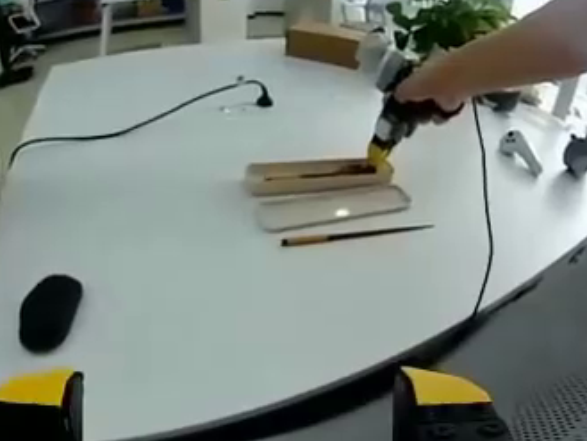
Operator: Please report the distance between the lens and the case at pixel (318, 175). Report lengths in cm. A rough figure will do. Leave out the unit.
Robot: 58
Operator: please estimate depth for point (372, 365)
Report lengths in cm. A rough figure will do. Leave out the unit.
Robot: 36
Operator: What's the length of the vector from the black mouse at pixel (50, 313) to point (129, 29)? Report lengths in cm. A rough figure will do. Leave out the unit.
Robot: 521
Operator: How far into the scene is the black mouse at pixel (50, 313), counting from the camera? Report lengths in cm. A rough figure will do. Leave out the unit.
Robot: 33
Operator: i need the depth for point (129, 29)
Report lengths in cm. A rough figure will do. Leave out the unit.
Robot: 432
Operator: For this image, determine the depth of point (256, 216). Report lengths in cm. A rough figure will do. Leave out the unit.
Robot: 52
Operator: How far into the scene is point (311, 249), counting from the camera? Report lengths in cm. A rough figure will do. Leave out the unit.
Robot: 48
Operator: Point (222, 170) vs point (289, 440), which is nearer the lens?
Robot: point (289, 440)
